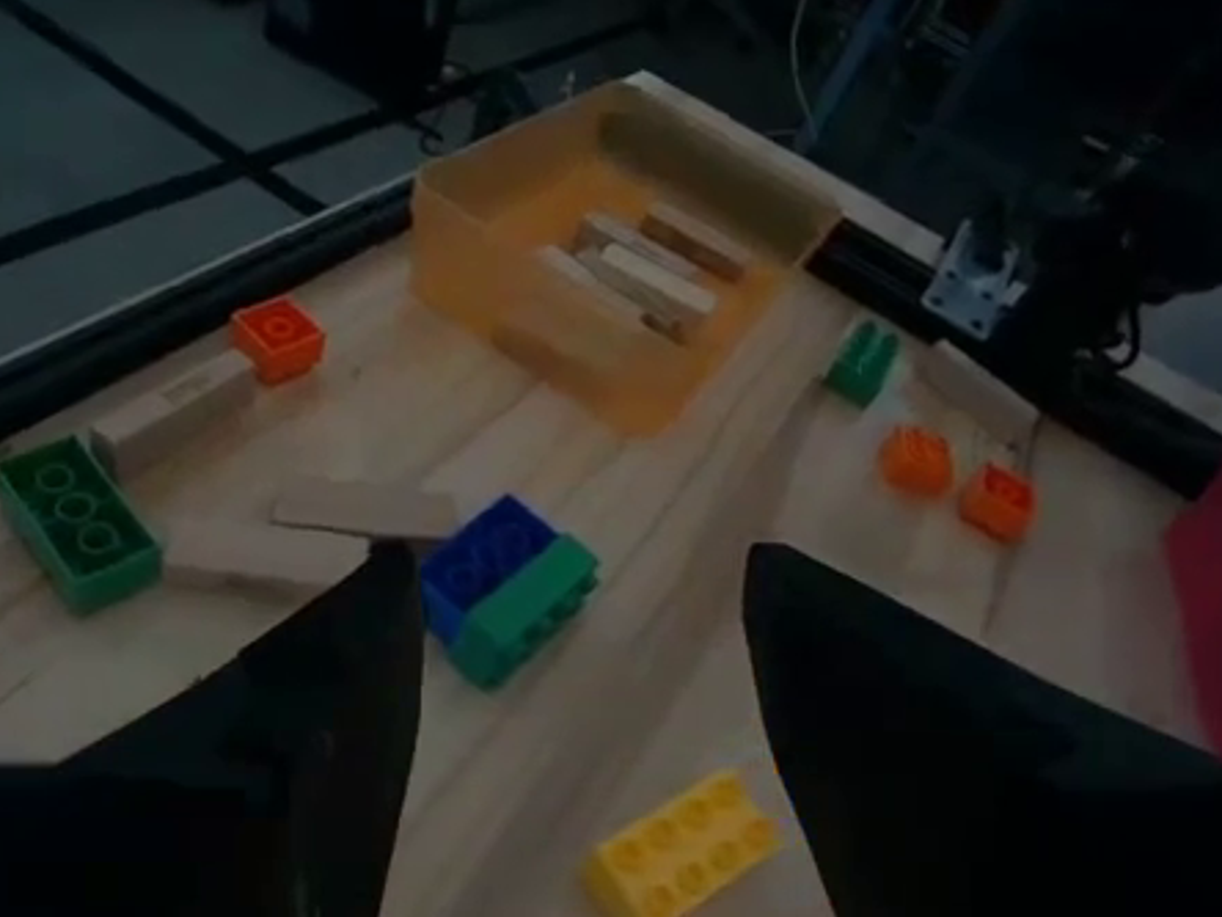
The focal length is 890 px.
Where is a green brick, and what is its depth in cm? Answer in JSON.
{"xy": [97, 552], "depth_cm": 31.0}
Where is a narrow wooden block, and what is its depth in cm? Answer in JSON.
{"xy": [138, 433], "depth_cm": 35.0}
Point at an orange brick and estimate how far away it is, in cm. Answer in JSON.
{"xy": [994, 497], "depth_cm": 49.3}
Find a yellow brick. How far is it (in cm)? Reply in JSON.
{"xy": [683, 855], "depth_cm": 29.9}
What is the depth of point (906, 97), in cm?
297.7
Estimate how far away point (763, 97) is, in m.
3.253
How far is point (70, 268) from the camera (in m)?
1.627
